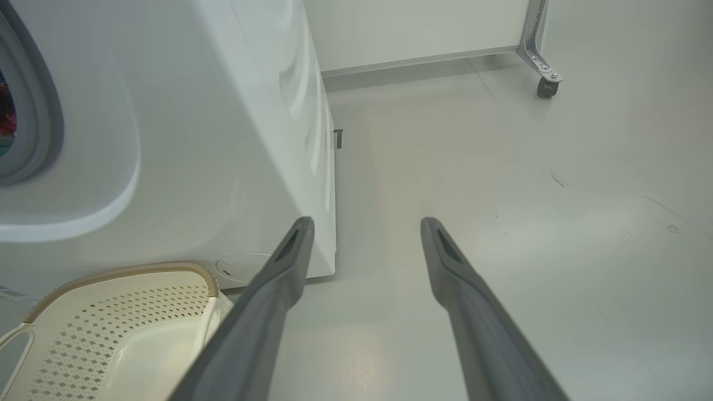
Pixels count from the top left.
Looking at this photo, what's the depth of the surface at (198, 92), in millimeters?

approx. 182 millimeters

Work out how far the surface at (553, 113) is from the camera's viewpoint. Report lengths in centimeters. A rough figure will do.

approx. 63 centimeters

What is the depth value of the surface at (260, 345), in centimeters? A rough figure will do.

approx. 6 centimeters

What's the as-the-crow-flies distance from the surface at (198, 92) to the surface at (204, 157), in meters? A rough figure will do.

approx. 0.06 meters

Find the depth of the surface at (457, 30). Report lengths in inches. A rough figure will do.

approx. 27 inches

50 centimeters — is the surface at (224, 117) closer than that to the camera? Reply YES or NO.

YES

